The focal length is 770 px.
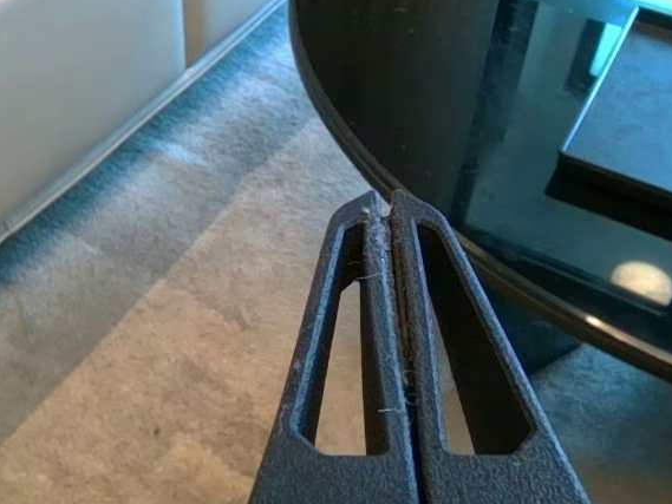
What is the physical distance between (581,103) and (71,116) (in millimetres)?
616

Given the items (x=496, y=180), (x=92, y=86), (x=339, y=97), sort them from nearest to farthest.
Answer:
(x=496, y=180)
(x=339, y=97)
(x=92, y=86)

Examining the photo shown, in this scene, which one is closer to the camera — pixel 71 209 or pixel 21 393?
pixel 21 393

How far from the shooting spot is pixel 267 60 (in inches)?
55.82

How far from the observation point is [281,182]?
3.938ft

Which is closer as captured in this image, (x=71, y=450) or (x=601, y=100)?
(x=601, y=100)

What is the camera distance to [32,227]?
1.12 meters

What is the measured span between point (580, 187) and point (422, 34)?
220 mm

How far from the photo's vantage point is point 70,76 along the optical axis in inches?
35.97

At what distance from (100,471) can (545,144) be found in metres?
0.60

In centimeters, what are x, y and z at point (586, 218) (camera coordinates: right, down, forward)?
(17.2, -2.2, 53.5)

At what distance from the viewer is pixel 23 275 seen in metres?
1.05

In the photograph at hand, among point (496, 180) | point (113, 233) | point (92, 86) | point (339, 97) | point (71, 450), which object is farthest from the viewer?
point (113, 233)

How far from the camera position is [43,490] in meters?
0.84

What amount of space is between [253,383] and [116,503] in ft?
0.70

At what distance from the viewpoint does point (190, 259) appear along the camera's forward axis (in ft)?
3.57

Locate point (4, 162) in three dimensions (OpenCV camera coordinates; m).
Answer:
(-0.380, -0.102, 0.873)

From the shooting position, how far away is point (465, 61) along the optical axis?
662mm

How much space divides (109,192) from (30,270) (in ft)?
0.61

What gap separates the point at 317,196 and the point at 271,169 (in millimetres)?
96

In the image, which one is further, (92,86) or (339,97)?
(92,86)

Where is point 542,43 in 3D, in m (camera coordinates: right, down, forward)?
(0.183, -0.185, 0.689)

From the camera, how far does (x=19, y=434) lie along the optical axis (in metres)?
0.88
